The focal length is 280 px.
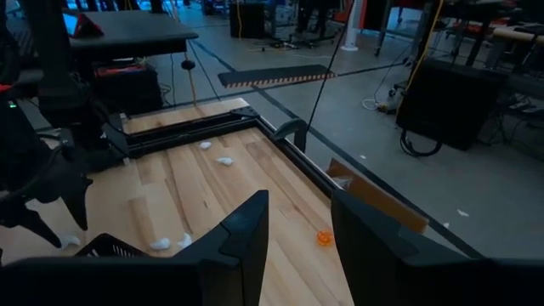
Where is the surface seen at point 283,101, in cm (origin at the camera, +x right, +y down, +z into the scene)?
(8.9, -52.6, 279.5)

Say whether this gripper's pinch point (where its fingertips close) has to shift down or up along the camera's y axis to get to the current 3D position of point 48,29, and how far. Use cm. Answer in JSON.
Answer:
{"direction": "up", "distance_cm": 21.9}

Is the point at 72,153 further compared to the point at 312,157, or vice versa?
the point at 312,157

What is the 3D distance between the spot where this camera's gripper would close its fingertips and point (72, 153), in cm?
38.7

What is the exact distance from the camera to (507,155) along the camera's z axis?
214.6 cm

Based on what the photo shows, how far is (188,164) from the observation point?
0.582 meters

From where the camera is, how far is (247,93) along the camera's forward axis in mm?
2923

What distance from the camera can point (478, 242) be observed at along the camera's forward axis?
56.87 inches

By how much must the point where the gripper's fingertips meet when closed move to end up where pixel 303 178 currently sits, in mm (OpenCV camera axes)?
(47, 33, 449)

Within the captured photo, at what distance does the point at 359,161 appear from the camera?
201.0cm

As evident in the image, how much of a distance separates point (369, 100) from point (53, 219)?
2890 millimetres

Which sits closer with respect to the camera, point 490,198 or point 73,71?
point 73,71

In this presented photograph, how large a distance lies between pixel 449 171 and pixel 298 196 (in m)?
1.858

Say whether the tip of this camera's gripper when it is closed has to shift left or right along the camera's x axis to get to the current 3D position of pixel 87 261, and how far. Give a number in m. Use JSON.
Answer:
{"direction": "left", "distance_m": 0.035}

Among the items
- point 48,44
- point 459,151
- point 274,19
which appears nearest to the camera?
point 48,44

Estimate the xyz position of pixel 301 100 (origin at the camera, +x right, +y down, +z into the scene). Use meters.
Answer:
(0.273, -0.542, 2.830)

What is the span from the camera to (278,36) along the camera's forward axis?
4.781 meters

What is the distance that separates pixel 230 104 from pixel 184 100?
2.081 m

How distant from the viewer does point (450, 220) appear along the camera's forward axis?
1.564 metres

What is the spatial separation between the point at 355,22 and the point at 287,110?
2.675 metres

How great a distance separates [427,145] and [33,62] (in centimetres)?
238.3

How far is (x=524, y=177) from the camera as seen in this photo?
1.921 metres

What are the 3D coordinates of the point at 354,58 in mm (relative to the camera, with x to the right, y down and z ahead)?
(1190, -1417, 4083)

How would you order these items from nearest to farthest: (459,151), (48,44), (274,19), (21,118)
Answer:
(21,118)
(48,44)
(459,151)
(274,19)

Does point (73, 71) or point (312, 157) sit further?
point (312, 157)

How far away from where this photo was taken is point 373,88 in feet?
10.419

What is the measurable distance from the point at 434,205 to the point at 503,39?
1.415 m
